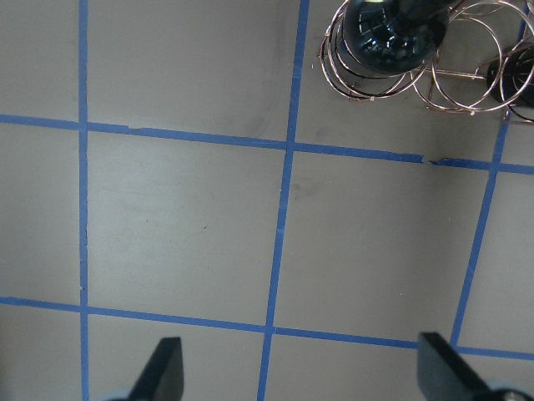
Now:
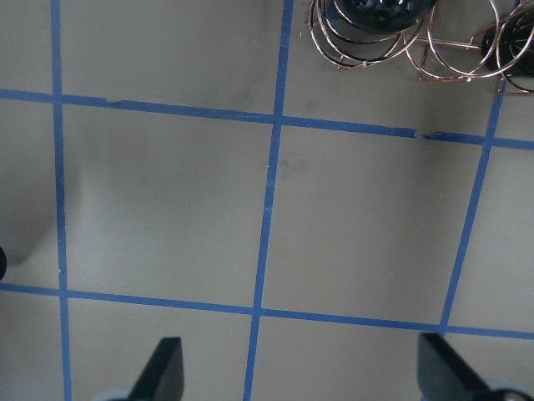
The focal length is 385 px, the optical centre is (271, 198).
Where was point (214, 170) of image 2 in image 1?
[229, 193]
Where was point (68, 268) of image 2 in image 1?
[88, 286]
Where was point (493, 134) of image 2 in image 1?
[499, 159]
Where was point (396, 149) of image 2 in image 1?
[405, 174]
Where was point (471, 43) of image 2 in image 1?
[476, 73]
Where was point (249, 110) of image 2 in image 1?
[262, 137]
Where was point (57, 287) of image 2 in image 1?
[78, 304]
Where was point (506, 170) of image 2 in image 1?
[513, 194]
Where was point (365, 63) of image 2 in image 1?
[373, 97]
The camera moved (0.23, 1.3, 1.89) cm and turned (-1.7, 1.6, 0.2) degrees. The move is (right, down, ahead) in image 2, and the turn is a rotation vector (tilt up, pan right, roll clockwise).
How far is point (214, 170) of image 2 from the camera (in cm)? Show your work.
Match in image 1: (229, 193)
Lens distortion: small
Corrected for the turn = (229, 193) rotated by (1.7, -1.6, -0.2) degrees = (218, 182)
Shift in y = 182 - 170 = 12 px
Pixels from centre = 182 - 198 = -16 px
Depth = (focal length * move down - pixels from centre * move ahead) / shift = (385 * 1.3 - (-16) * 1.89) / 12 = (500.5 - (-30.24)) / 12 = 530.74 / 12 = 44.2 cm
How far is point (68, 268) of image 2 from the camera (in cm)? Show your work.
Match in image 1: (88, 286)
Lens distortion: small
Corrected for the turn = (88, 286) rotated by (1.7, -1.6, -0.2) degrees = (76, 276)
Shift in x = 76 - 68 = 8 px, too small to triangulate
Estimated depth ~ 47.9 cm
